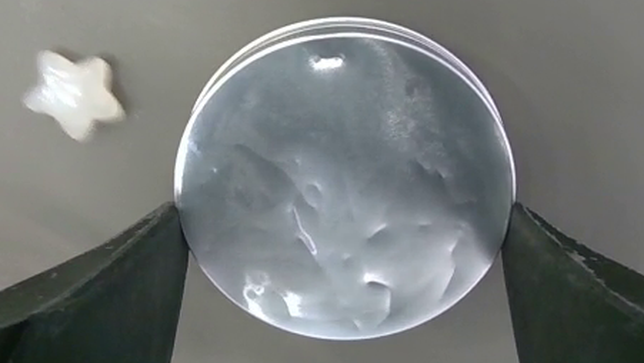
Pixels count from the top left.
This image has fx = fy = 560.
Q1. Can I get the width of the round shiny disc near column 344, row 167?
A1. approximately 8.1cm

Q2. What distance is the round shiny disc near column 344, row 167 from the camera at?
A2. approximately 13.0cm

